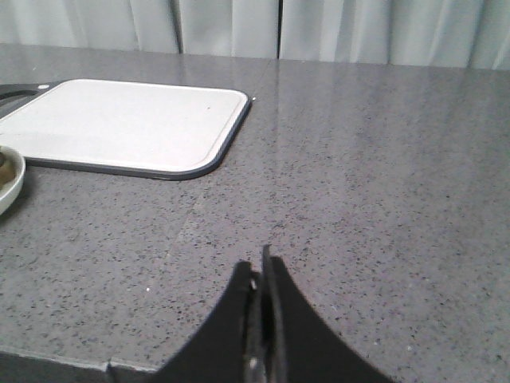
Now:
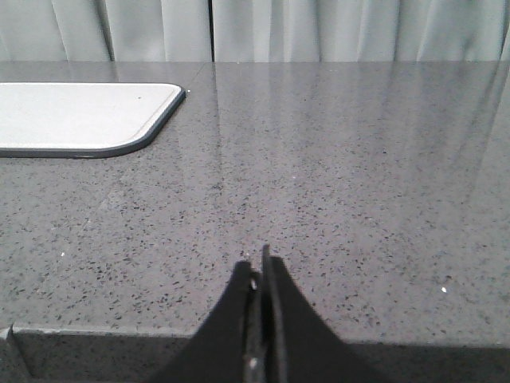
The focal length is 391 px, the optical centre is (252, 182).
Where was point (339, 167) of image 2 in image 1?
[400, 212]
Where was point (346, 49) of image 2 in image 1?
[418, 51]
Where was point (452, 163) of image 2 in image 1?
out of view
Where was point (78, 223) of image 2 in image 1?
[159, 255]
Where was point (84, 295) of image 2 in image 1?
[167, 336]
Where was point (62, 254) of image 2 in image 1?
[147, 289]
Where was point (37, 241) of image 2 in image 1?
[125, 272]
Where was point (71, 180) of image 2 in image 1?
[151, 205]
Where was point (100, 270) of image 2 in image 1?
[179, 311]
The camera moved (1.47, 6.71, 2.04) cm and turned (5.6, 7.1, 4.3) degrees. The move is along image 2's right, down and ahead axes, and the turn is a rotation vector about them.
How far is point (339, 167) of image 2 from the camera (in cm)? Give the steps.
In image 1: (400, 212)
Lens distortion: small
With the camera's turn undone = (400, 212) rotated by (-5.6, -7.1, -4.3) degrees = (351, 240)
Parallax in y = 240 − 167 = 73 px
Pixels from centre = 240 − 182 = 58 px
Depth = (focal length × move down − pixels from centre × move ahead) / parallax = (391 × 6.71 − 58 × 2.04) / 73 = (2623.61 − 118.32) / 73 = 2505.29 / 73 = 34.3 cm
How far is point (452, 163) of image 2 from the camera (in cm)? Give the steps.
In image 1: out of view, so can't triangulate
Depth ≈ 35.1 cm
